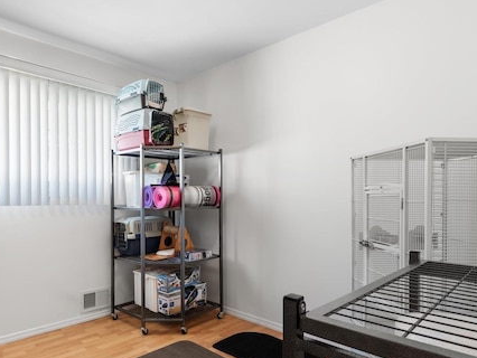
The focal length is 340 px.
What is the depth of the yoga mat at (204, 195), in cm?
297.3
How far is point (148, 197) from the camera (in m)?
2.818
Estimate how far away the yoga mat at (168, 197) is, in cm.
275.8
